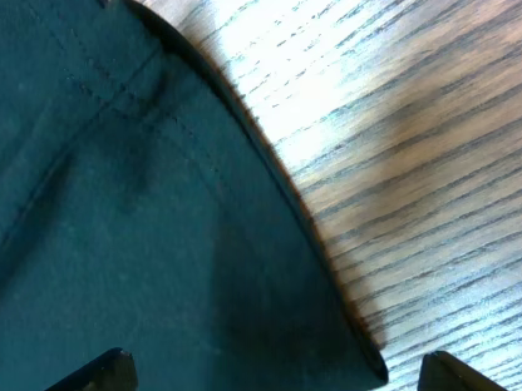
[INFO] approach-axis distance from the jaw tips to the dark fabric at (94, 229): 60 mm
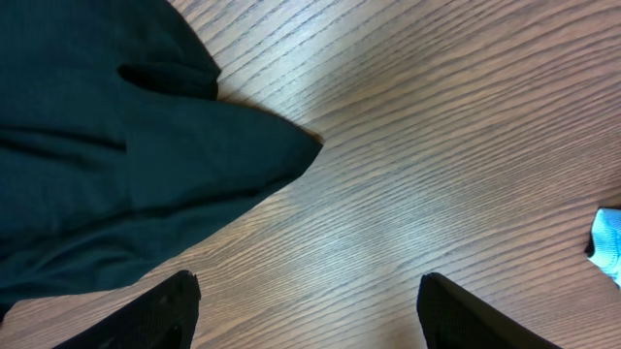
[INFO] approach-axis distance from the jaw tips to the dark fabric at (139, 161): 190 mm
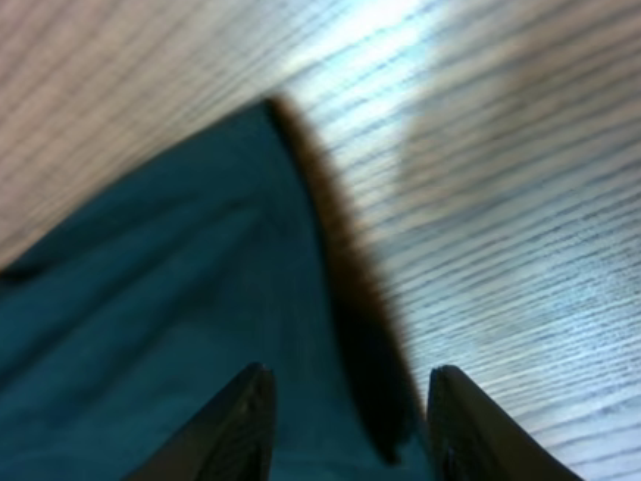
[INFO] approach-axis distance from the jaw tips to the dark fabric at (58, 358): 106 mm
